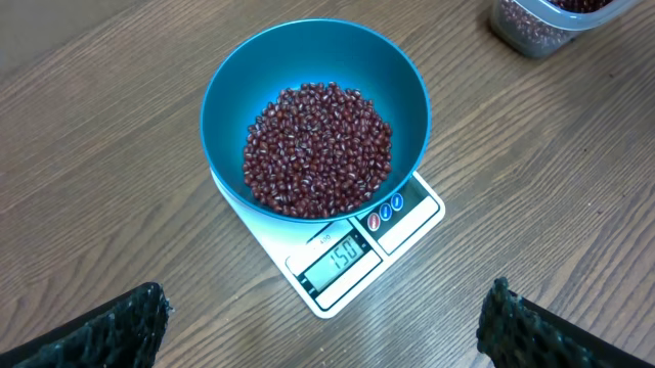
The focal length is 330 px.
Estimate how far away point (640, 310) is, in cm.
28.7
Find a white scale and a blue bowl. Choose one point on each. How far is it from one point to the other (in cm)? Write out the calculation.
White scale: at (333, 256), depth ≈ 29.2 cm
Blue bowl: at (310, 50), depth ≈ 28.7 cm
Offset across the image ≈ 18.0 cm
Depth offset = 29.2 − 28.7 = 0.5 cm
Total distance = √(offset across the image² + depth offset²) = √(18.0² + 0.5²) = 18.0 cm
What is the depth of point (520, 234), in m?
0.31
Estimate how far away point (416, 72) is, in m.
0.25
